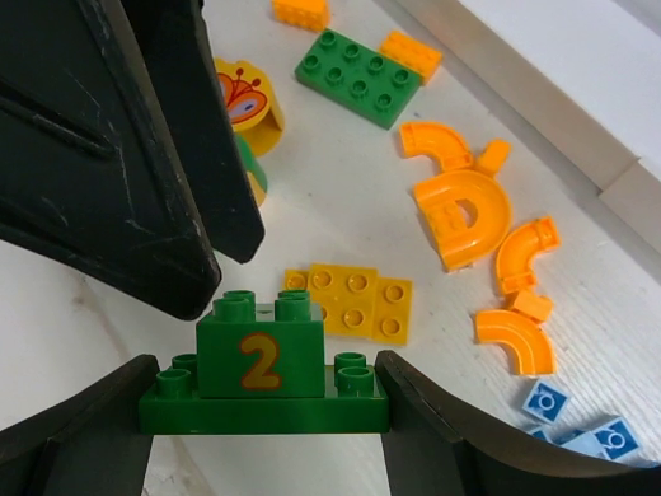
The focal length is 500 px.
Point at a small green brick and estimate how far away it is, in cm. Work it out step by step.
Location: (173, 410)
Edges: (140, 401), (386, 398)
Span in pixels = sqrt((386 - 140)^2 + (401 - 398)^2) = 246 px
Real span ≈ 6.1 cm
Depth = focal length * real span / span in pixels = 500 * 6.1 / 246 = 12.4 cm
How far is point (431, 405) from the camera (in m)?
0.10
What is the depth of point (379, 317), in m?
0.24
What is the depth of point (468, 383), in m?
0.24
